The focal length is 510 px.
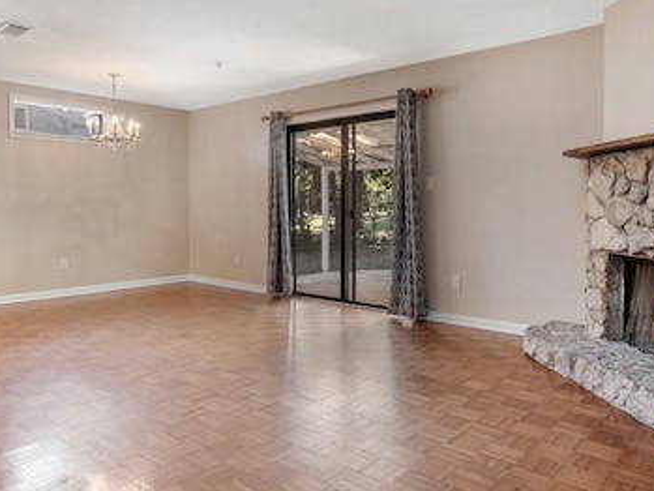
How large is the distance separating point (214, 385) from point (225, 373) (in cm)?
22

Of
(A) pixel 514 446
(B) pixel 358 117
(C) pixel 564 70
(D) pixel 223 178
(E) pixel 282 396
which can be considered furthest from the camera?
(D) pixel 223 178

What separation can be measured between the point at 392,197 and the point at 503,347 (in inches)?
70.8

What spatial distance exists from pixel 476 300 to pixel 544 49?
217 centimetres

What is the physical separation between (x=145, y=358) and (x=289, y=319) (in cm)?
161

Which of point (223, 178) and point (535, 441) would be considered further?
point (223, 178)

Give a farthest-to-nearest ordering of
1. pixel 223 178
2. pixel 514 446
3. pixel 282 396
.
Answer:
pixel 223 178 > pixel 282 396 > pixel 514 446

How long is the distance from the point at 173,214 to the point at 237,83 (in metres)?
2.30

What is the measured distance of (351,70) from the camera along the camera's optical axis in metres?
5.10

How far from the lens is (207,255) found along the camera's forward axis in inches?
280

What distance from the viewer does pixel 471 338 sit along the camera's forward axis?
426 cm

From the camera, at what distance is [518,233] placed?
4288mm

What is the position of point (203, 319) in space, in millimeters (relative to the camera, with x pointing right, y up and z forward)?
(-1181, -695, 4909)

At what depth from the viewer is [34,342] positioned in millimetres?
4088

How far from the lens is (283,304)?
18.7 ft

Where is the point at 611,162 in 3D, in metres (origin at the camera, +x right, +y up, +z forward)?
(1.87, 0.55, 3.36)

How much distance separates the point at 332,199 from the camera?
5.93m

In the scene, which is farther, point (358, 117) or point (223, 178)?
point (223, 178)

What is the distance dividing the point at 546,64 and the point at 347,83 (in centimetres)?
205

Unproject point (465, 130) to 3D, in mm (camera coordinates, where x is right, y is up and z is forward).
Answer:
(1239, 1039, 4549)

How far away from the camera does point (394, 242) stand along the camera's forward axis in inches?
191

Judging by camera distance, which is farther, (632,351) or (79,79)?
(79,79)

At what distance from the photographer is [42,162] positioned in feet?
19.0
